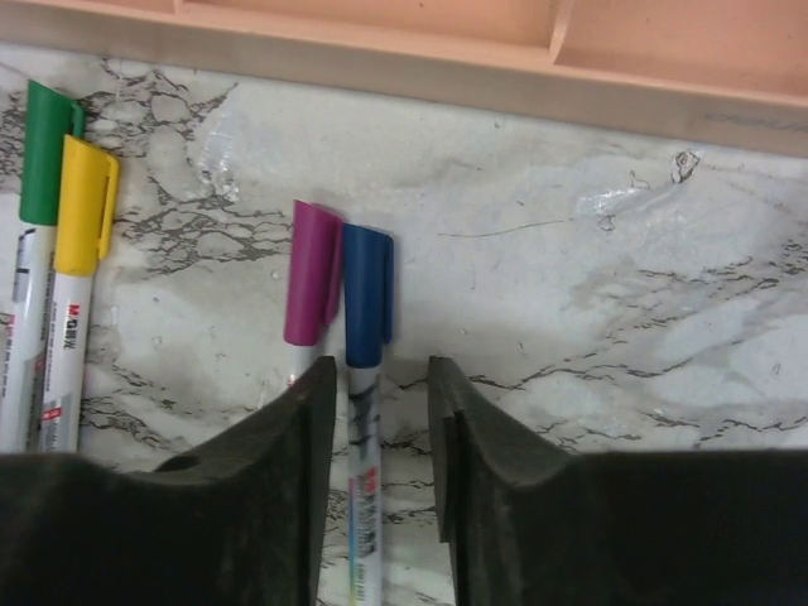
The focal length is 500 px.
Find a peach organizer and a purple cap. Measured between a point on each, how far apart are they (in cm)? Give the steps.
Peach organizer: at (702, 70), depth ≈ 12.8 cm
Purple cap: at (316, 274), depth ≈ 14.3 cm
Difference in the image plane ≈ 11.6 cm
Depth difference = 14.3 − 12.8 = 1.5 cm
Straight-line distance = √(difference in the image plane² + depth difference²) = √(11.6² + 1.5²) = 11.7 cm
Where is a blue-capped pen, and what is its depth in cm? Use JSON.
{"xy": [369, 249], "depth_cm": 14.0}
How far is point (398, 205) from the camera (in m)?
0.15
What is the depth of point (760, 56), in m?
0.13
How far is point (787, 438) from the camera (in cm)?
14.3
